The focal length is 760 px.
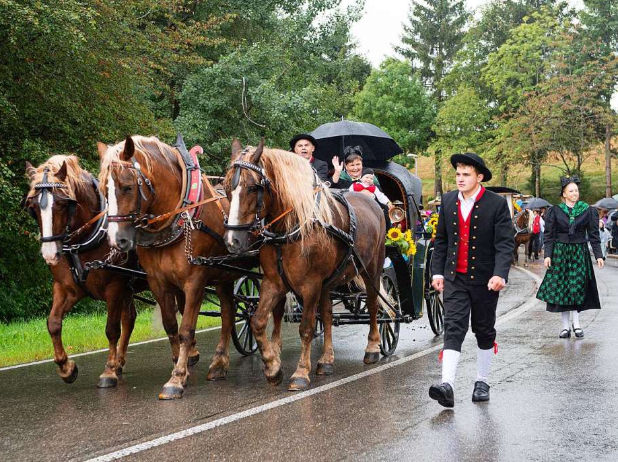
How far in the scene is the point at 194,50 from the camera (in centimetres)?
2188

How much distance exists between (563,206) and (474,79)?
4454 cm

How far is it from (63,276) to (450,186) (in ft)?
189

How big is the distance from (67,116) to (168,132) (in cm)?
322

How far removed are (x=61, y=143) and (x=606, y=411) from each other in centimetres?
1147

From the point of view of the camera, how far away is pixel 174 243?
21.8 feet

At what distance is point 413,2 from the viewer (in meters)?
59.5

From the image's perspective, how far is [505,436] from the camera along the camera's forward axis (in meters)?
5.15

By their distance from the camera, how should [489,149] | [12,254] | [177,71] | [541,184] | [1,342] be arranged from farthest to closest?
[541,184]
[489,149]
[177,71]
[12,254]
[1,342]

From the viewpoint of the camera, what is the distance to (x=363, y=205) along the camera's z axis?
8.37 meters

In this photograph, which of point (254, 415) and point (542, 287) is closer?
point (254, 415)

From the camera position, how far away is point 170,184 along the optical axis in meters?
6.76

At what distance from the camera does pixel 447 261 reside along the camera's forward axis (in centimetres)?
631

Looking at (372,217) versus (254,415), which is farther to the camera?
(372,217)

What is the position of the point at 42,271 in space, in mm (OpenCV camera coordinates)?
(-5225, 799, 14983)

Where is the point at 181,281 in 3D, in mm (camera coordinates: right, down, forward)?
(-1116, 444, 6684)

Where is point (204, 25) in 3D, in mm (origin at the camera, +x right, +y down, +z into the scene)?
(-2741, -5420, 20097)

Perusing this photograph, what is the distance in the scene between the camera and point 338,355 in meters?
8.78

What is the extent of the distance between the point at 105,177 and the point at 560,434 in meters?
3.99

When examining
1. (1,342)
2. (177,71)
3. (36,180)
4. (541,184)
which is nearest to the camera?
(36,180)

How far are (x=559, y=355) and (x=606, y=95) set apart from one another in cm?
4726

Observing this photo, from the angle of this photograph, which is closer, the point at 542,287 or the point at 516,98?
the point at 542,287

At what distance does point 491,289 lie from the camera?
604 cm
